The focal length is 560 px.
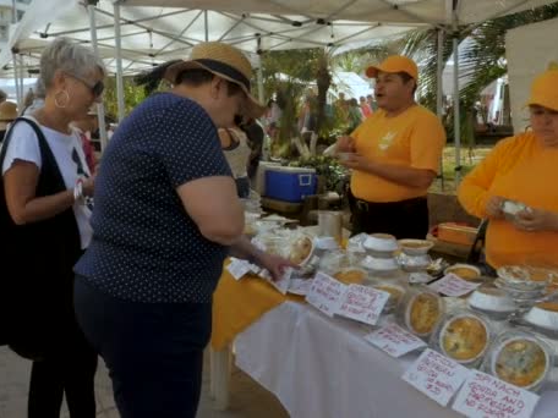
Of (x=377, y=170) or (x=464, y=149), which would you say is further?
(x=464, y=149)

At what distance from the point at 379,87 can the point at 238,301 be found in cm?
122

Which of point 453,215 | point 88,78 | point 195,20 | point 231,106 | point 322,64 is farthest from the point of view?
point 322,64

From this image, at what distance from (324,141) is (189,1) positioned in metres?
7.87

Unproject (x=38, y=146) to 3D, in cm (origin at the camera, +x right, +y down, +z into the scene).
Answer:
(-74, -19, 172)

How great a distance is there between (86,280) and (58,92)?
769 mm

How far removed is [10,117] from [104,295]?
16.2 feet

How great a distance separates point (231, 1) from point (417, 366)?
3422 millimetres

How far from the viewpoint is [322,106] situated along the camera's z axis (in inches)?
452

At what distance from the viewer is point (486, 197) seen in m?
2.05

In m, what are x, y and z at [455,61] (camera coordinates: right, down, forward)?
(1.49, -1.24, 4.74)

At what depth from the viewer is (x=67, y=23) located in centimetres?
615

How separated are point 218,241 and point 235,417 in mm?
1701

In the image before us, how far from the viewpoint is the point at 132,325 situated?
4.19ft

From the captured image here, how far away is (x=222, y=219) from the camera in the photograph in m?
1.15

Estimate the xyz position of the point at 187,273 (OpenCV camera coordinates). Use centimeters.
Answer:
(-21, 15, 127)

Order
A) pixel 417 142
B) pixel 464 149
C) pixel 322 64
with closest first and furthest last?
pixel 417 142 < pixel 464 149 < pixel 322 64

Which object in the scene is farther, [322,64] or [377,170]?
[322,64]

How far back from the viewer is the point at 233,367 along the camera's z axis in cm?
313

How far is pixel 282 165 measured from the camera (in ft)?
20.8

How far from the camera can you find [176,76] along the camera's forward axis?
136 centimetres

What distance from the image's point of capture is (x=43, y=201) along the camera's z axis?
67.4 inches

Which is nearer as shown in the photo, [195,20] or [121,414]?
[121,414]
